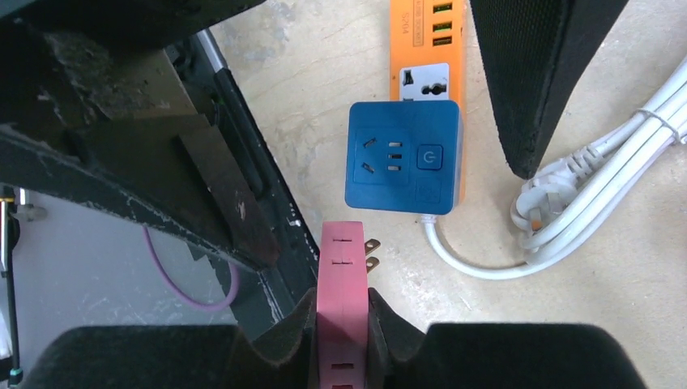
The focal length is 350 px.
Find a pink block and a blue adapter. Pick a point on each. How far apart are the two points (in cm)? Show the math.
Pink block: pixel (342, 279), depth: about 10.8 cm
Blue adapter: pixel (404, 158), depth: about 18.0 cm
Offset across the image: about 5.4 cm
Depth offset = 18.0 - 10.8 = 7.2 cm
Total distance = sqrt(offset across the image^2 + depth offset^2) = sqrt(5.4^2 + 7.2^2) = 9.0 cm
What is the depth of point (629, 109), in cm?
21.3
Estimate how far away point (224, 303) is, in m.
0.357
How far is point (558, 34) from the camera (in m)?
0.061
